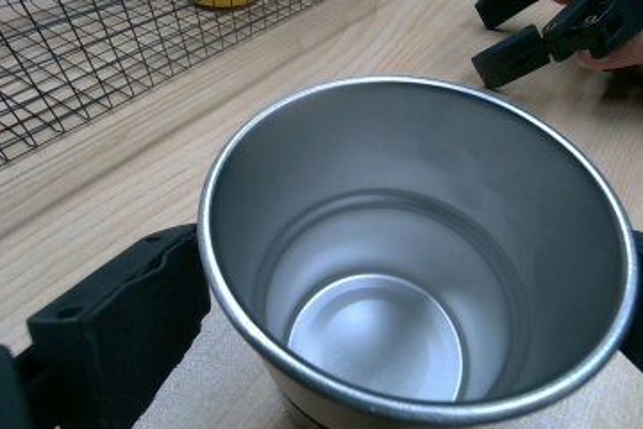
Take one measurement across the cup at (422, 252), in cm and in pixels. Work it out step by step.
True size ≈ 7.0 cm
Endpoints: (200, 252), (634, 252)
Size in the image = 634 - 200 = 434 px
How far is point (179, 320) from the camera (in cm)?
7.4
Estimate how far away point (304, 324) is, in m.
0.12
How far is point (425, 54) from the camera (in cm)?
27.0
